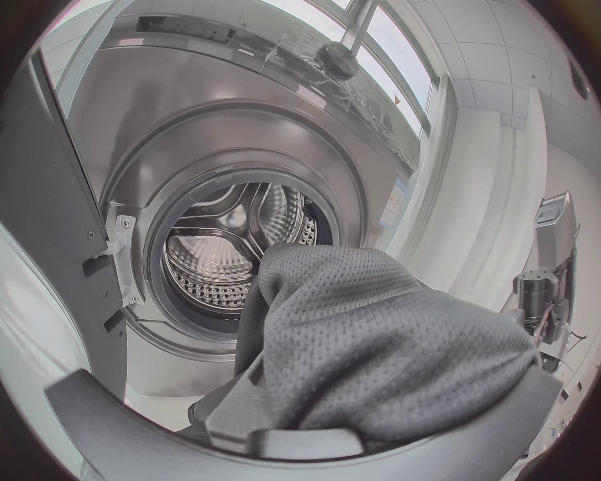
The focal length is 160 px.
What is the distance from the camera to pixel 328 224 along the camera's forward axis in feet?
0.872

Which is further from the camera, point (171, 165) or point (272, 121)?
point (272, 121)

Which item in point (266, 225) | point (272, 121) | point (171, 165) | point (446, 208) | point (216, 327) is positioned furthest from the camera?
point (446, 208)

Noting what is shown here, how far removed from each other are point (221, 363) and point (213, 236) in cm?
34.4

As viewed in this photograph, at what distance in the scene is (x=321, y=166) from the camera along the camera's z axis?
0.710ft

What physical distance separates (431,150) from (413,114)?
17.97 inches

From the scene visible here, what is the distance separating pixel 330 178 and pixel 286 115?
0.356 feet

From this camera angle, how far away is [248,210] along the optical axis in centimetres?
46.7

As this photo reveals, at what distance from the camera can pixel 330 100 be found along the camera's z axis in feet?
0.541

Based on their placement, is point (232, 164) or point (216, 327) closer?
point (232, 164)

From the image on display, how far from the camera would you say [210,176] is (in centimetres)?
15.2

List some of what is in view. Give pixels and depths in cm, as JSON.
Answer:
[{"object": "drum", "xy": [218, 250], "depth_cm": 48.2}]

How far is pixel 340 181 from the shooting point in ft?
0.792

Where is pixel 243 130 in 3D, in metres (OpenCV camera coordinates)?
(-0.062, -0.119, 0.151)

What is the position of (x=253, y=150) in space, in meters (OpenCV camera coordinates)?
(-0.053, -0.102, 0.167)

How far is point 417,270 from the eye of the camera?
1987 mm

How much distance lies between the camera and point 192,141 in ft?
0.430

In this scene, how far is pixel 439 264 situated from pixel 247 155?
8.231ft
